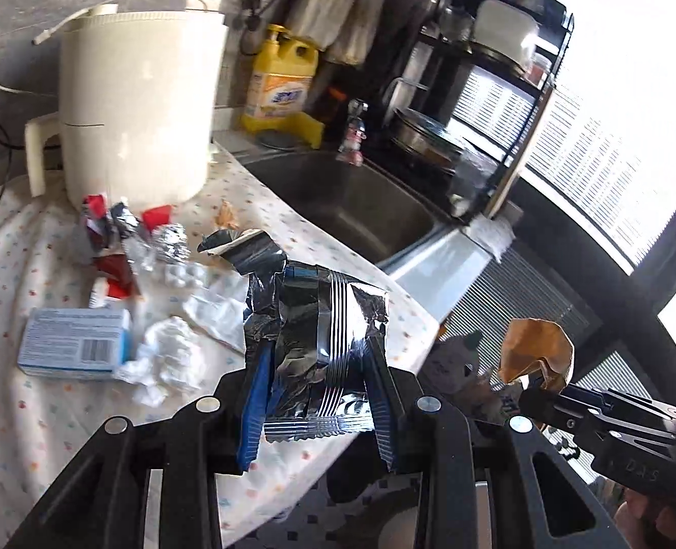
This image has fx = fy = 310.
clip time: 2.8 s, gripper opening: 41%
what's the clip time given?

the clip time is 2.8 s.

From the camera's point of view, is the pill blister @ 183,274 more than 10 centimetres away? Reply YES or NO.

YES

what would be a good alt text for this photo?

a gripper holds a shiny silver wrapper above a messy table beside a kitchen sink.

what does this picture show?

it shows two black grippers picking up what looks like trash in a kitchen, around a messy table next to a sink.

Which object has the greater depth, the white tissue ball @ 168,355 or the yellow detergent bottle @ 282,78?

yellow detergent bottle

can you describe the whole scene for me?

a black gripper is holding a shiny silver wrapper over a cluttered table covered with a speckled cloth, with a white pitcher-like container, a small box, crumpled tissues and bits of foil on it. behind the table there's a sink with a yellow bottle next to it, and a bright window on the right. another gripper on the right is holding something brown and crumpled.

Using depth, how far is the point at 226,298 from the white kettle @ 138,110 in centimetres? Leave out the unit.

22.0

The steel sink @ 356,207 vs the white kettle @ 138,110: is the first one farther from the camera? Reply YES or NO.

YES

